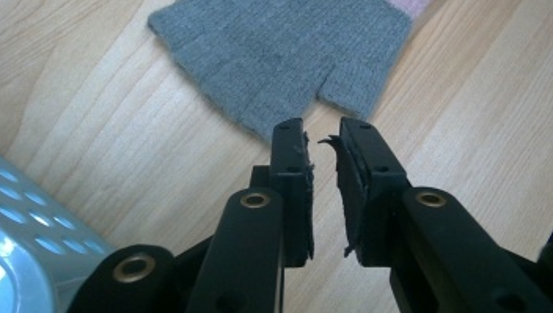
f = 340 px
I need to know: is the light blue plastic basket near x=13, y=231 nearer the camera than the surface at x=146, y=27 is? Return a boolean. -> true
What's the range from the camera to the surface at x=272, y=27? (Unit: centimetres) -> about 18.7 cm
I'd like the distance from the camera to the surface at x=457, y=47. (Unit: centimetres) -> about 19.1 cm
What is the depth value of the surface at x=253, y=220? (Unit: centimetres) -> about 7.0 cm
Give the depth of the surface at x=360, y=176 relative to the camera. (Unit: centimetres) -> about 8.6 cm
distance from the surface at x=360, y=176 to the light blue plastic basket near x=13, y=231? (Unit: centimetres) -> about 8.2 cm
